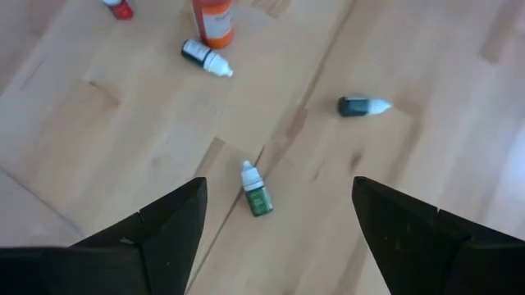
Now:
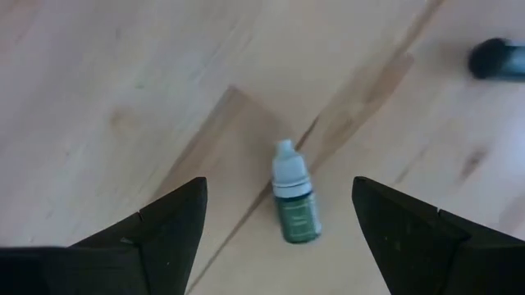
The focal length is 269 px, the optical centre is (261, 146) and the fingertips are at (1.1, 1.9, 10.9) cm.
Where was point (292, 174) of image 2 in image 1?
[251, 177]
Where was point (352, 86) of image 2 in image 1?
[279, 129]
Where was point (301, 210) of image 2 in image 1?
[258, 195]
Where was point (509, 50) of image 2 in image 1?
[347, 102]
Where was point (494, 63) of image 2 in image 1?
[344, 108]
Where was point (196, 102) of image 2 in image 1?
[197, 148]
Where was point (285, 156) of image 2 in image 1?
[246, 168]
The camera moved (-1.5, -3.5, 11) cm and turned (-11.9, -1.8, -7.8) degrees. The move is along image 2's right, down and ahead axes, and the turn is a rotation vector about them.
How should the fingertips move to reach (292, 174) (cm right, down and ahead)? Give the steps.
Match in image 1: (251, 177)
Lens distortion: small
With the camera's turn undone = (251, 177) rotated by (11.9, 1.8, 7.8) degrees = (259, 120)
Shift in y = 120 − 174 = -54 px
Pixels from centre = 120 − 146 = -26 px
Depth = (focal length × move down − pixels from centre × move ahead) / shift = (269 × (-3.5) − (-26) × 11) / (-54) = (-941.5 − (-286)) / (-54) = -655.5 / (-54) = 12.1 cm
Right of the camera = (x − centre x) × depth / focal length = (292 − 261) × 12.1 / 269 = 1.4 cm
Down from the camera = (y − centre y) × depth / focal length = (174 − 146) × 12.1 / 269 = 1.3 cm
Offset = (right, down, depth) − fingertips = (1.4, 1.3, 12.1) − (1.1, 1.9, 10.9) = (0.3, -0.6, 1.2) cm
Would the fingertips close on that exact spot? maybe
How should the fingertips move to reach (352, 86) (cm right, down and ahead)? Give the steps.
Match in image 1: (279, 129)
Lens distortion: small
With the camera's turn undone = (279, 129) rotated by (11.9, 1.8, 7.8) degrees = (294, 75)
Shift in x = 294 − 352 = -58 px
Pixels from centre = 294 − 261 = 33 px
Depth = (focal length × move right − pixels from centre × move ahead) / shift = (269 × (-1.5) − 33 × 11) / (-58) = (-403.5 − 363) / (-58) = -766.5 / (-58) = 13.2 cm
Right of the camera = (x − centre x) × depth / focal length = (352 − 261) × 13.2 / 269 = 4.5 cm
Down from the camera = (y − centre y) × depth / focal length = (86 − 146) × 13.2 / 269 = -2.9 cm
Offset = (right, down, depth) − fingertips = (4.5, -2.9, 13.2) − (1.1, 1.9, 10.9) = (3.4, -4.8, 2.3) cm
Would the fingertips close on that exact spot? no
